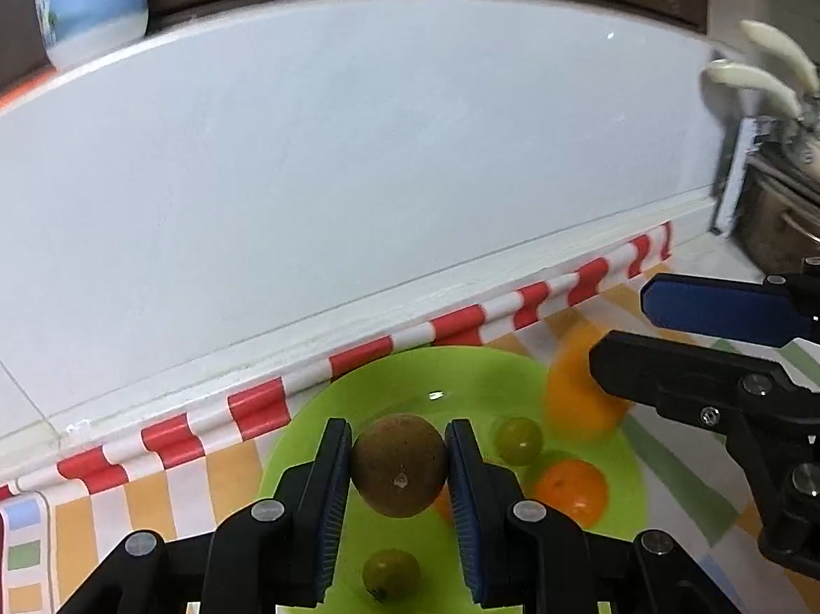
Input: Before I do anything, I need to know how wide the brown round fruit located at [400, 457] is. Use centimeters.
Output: I'd put it at 2.6 centimeters.
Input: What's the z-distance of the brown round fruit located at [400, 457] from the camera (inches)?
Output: 4.0 inches or so.
